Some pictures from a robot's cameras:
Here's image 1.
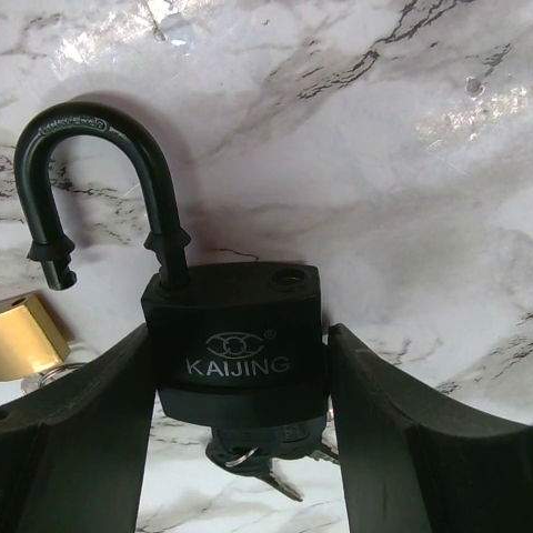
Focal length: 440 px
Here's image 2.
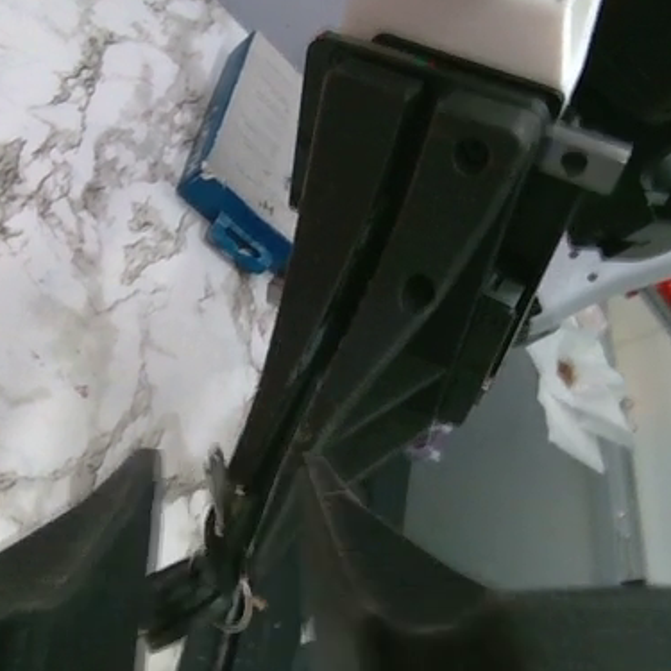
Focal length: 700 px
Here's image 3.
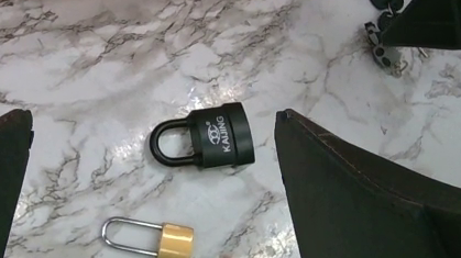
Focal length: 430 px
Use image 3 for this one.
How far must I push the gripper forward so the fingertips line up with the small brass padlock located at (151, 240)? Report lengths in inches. 1.3 in from the fingertips.
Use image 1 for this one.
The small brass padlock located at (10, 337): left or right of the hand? Should be left.
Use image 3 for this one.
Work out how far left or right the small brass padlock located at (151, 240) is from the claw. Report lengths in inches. Close to 0.4 in left.
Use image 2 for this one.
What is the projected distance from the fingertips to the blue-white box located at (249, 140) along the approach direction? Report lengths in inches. Something like 15.0 in.
